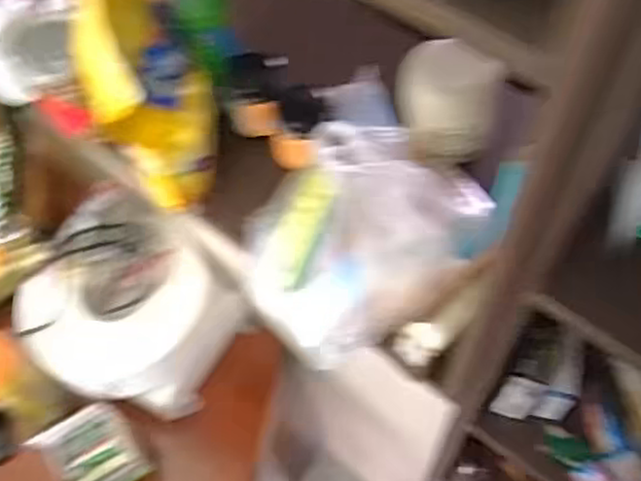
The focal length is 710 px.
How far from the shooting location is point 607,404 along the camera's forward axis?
2.506ft

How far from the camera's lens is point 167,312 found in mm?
917

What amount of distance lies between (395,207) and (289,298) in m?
0.17

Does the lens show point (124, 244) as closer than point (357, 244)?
No

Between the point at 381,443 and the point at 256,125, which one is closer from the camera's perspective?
the point at 256,125

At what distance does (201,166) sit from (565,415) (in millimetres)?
500

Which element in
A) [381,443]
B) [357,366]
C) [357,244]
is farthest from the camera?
[381,443]

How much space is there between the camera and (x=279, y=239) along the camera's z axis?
2.588 feet

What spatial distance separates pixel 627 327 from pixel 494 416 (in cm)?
18.7

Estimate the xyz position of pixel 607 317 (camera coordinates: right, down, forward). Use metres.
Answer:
(0.317, 0.085, 0.761)

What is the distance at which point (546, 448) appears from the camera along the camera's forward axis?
2.670 feet

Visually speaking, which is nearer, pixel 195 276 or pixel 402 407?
pixel 195 276

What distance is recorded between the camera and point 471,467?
1.06 meters

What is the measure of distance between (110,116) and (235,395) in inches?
18.25

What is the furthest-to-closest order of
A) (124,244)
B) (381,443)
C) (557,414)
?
(381,443)
(124,244)
(557,414)

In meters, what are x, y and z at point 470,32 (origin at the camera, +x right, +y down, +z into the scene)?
(0.071, -0.097, 0.326)

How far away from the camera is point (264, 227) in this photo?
2.645 feet

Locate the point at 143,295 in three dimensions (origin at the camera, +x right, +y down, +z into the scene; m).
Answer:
(-0.222, 0.070, 0.912)

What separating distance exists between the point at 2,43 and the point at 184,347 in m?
0.42

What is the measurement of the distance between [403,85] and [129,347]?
474 mm

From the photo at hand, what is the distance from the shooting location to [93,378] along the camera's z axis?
2.983ft

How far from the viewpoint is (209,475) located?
974mm

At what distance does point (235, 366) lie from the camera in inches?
39.35
